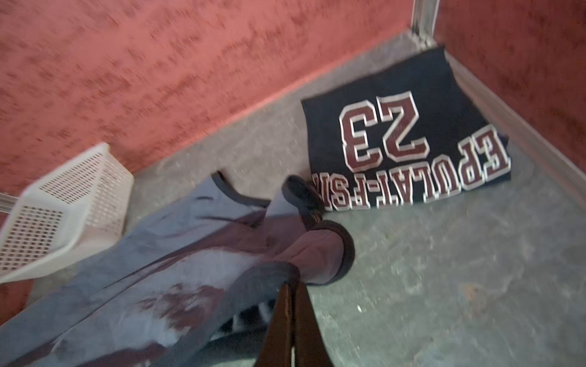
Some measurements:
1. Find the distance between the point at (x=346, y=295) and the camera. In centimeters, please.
28.2 centimeters
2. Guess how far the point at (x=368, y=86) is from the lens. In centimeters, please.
34.8 centimeters
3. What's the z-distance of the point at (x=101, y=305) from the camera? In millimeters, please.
399 millimeters
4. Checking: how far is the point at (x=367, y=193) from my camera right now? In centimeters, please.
29.5 centimeters
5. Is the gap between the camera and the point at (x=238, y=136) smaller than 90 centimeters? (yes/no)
Yes
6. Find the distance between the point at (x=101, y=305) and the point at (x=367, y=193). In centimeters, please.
53.2 centimeters
